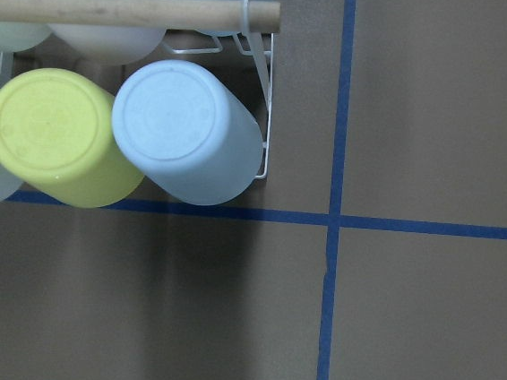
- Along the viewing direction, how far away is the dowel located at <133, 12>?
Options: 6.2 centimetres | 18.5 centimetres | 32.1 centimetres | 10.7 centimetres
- 18.5 centimetres
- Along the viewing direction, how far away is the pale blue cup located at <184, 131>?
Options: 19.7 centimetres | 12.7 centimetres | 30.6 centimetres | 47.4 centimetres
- 19.7 centimetres
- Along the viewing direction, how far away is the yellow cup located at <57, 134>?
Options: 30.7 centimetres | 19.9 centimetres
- 19.9 centimetres
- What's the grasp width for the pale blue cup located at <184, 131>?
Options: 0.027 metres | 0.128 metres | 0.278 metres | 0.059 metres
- 0.059 metres
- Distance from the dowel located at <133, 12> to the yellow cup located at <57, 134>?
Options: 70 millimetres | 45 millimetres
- 70 millimetres
